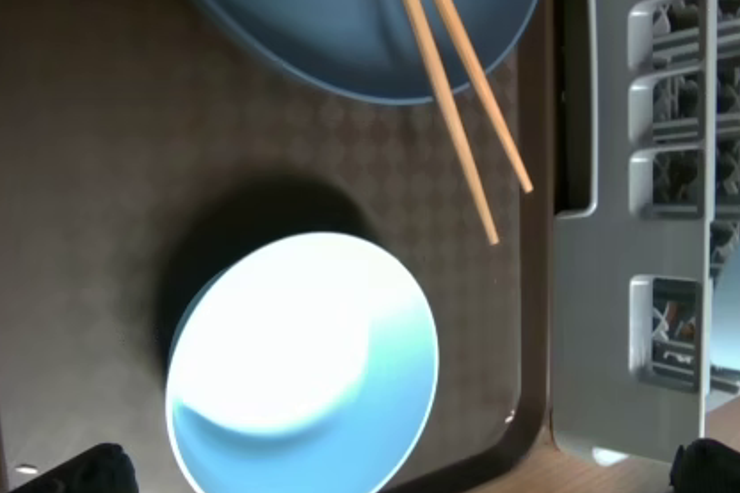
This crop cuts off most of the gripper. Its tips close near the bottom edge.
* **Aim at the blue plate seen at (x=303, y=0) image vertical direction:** up
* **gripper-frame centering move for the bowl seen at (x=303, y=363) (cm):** left: 5 / down: 9
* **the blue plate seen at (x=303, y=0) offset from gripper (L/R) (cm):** left: 4
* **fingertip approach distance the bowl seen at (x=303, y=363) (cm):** 16
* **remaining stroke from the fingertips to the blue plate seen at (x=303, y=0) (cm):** 22
